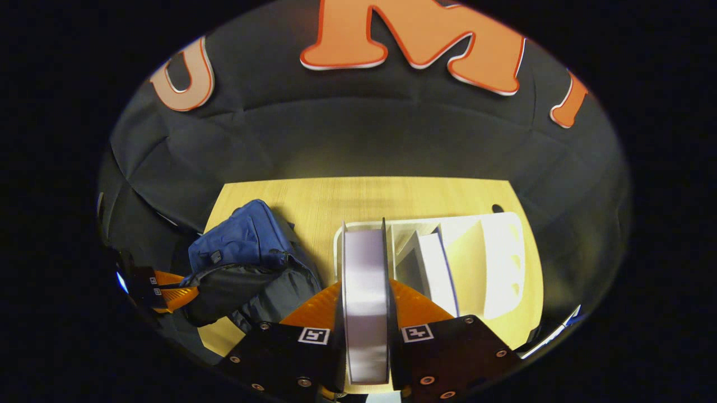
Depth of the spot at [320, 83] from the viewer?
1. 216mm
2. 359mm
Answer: 1
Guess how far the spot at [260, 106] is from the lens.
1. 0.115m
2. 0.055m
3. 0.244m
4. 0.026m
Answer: 3
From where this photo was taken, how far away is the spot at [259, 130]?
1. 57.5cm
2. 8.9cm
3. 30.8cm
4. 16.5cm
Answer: 3
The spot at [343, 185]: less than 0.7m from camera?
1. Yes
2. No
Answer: 1
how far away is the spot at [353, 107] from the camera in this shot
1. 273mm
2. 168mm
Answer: 1
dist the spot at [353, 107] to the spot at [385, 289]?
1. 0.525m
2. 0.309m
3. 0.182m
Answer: 2
